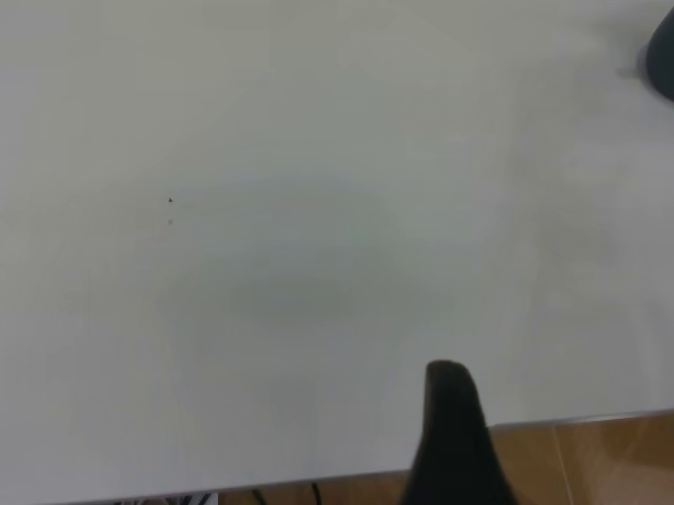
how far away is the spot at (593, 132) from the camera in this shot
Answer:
Estimated at 58.6cm.
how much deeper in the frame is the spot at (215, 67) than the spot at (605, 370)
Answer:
I'd say 11.4cm.
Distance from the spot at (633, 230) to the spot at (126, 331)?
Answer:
About 41.8cm, straight-line.
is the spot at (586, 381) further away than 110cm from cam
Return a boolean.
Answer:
False
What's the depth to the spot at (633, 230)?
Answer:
Somewhere near 54.4cm.
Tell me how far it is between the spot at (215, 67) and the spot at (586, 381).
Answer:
Straight line: 42.3cm.
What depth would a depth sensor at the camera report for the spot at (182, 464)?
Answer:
About 45.7cm from the camera.
